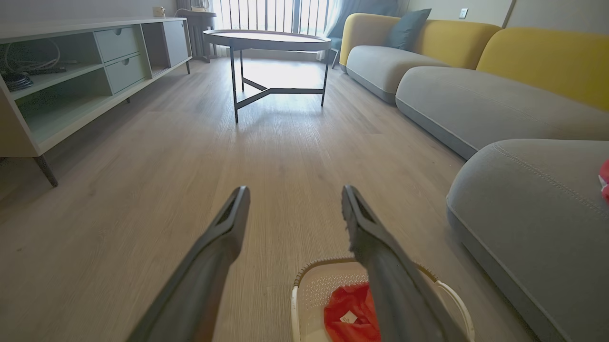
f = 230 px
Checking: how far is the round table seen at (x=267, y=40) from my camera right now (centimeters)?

119.7 cm.

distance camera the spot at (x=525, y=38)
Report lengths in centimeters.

131.5 cm.

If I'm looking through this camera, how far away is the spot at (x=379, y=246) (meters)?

0.078 m.

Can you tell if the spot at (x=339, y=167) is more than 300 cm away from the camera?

Nope.

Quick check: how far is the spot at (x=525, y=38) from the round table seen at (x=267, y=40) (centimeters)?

153.1 cm.

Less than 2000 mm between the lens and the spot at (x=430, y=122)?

Yep.

